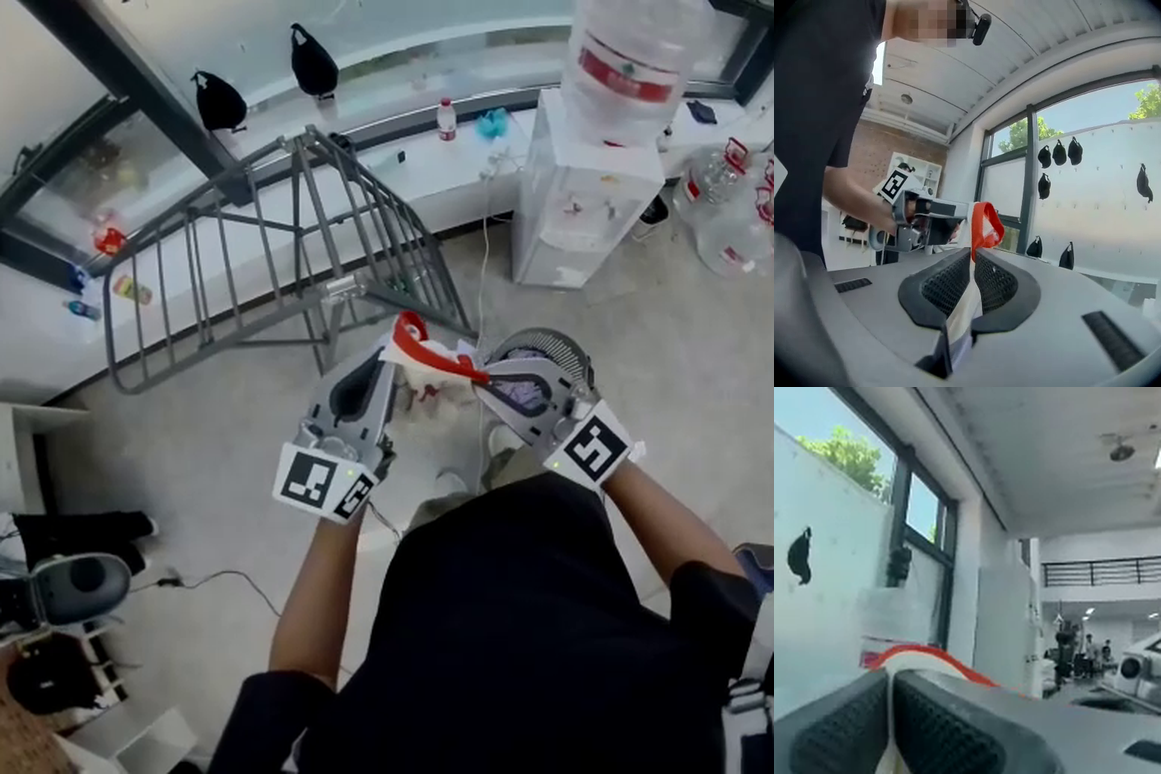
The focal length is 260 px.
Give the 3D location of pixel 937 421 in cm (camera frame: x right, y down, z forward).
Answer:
(-16.9, -115.8, 171.1)

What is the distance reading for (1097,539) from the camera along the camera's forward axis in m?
7.70

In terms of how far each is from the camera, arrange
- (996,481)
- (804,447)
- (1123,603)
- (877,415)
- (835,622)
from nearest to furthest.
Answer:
(804,447) < (835,622) < (877,415) < (996,481) < (1123,603)

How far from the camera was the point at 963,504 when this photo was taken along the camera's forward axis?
2678mm

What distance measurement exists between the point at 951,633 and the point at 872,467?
1.55 metres

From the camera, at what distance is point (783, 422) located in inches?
35.14

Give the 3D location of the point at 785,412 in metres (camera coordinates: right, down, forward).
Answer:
(-0.835, -0.819, 0.894)

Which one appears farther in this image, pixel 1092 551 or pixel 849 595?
pixel 1092 551

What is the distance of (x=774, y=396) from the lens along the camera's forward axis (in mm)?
826

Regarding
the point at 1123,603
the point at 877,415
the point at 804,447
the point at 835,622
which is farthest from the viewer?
the point at 1123,603

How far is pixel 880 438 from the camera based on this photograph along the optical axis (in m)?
1.62

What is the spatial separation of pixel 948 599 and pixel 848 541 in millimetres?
1263

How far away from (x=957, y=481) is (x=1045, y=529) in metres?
1.69

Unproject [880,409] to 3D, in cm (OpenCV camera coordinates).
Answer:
(-52.0, -115.4, 146.3)

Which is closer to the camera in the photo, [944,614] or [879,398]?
[879,398]

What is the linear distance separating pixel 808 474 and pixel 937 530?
1515 millimetres

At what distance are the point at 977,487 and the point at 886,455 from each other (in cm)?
108.7

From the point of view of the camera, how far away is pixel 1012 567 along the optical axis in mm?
2365

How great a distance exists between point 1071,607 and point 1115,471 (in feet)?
17.85

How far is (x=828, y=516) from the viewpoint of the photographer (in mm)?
1205

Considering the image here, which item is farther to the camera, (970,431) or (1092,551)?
(1092,551)

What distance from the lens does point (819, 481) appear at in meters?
1.14

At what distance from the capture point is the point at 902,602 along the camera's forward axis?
2.580 feet
